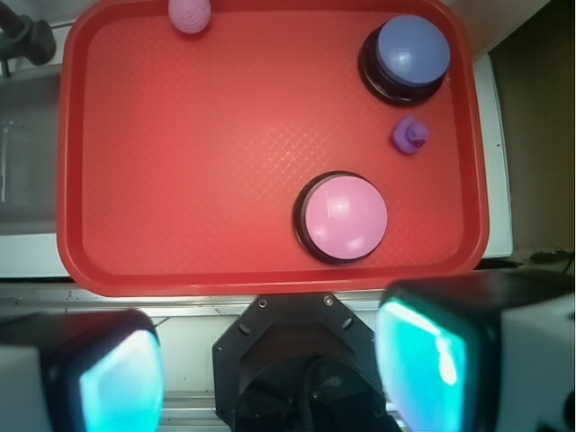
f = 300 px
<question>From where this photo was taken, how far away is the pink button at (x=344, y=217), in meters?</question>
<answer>Close to 0.252 meters.</answer>
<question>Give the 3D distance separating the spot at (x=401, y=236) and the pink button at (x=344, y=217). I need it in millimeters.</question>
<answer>I get 77 millimeters.</answer>
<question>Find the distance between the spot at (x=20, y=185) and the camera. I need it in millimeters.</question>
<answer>Depth: 286 millimeters.</answer>
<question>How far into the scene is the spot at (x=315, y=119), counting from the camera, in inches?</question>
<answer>Somewhere near 11.5 inches.</answer>
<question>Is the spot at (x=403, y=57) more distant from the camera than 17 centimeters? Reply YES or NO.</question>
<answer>YES</answer>
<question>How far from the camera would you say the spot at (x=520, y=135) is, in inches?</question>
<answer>Somewhere near 11.0 inches.</answer>
